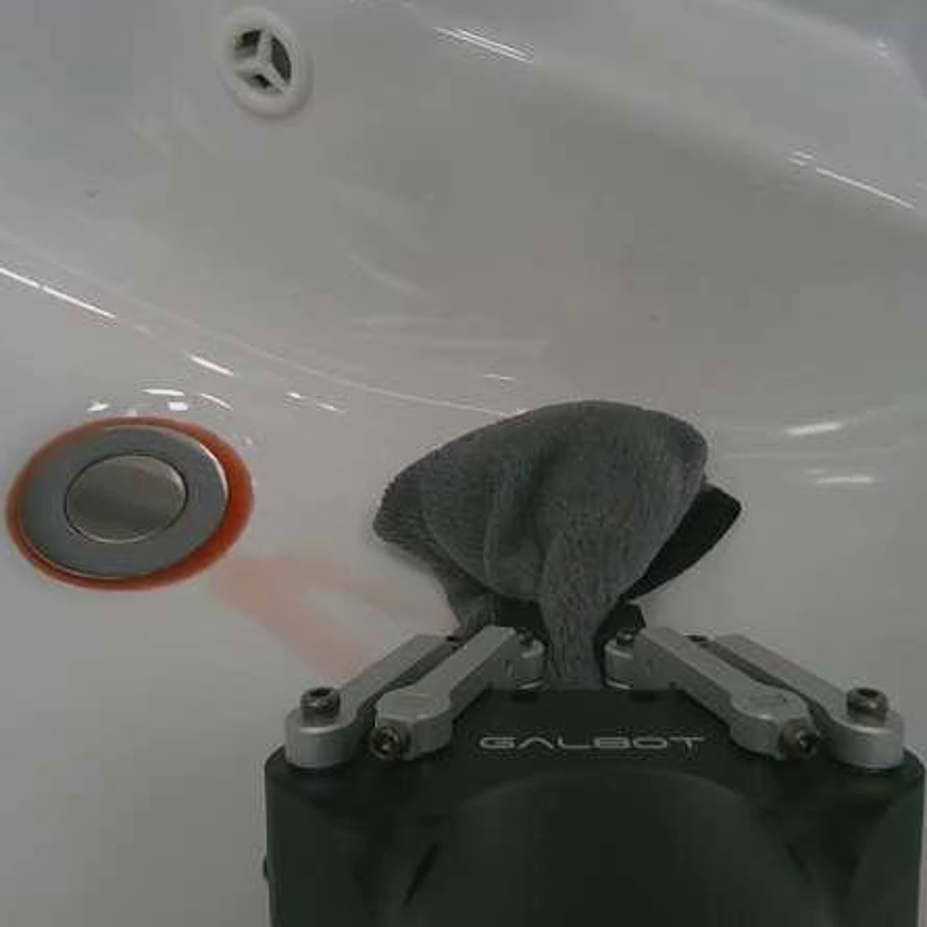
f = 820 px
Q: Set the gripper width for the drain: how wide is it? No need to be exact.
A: approx. 7 centimetres
